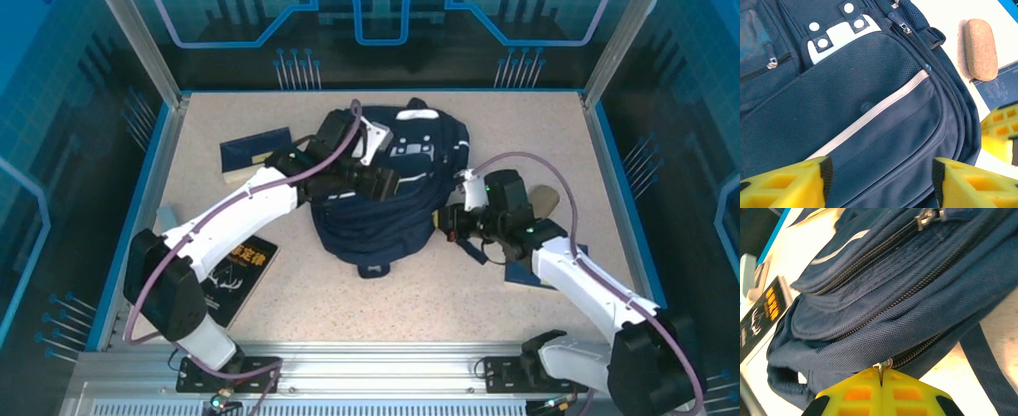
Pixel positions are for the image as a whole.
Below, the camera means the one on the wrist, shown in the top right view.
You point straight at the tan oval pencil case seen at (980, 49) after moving 21.3 centimetres right and 1.4 centimetres up.
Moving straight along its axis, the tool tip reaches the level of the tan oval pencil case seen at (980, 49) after 31.4 centimetres.
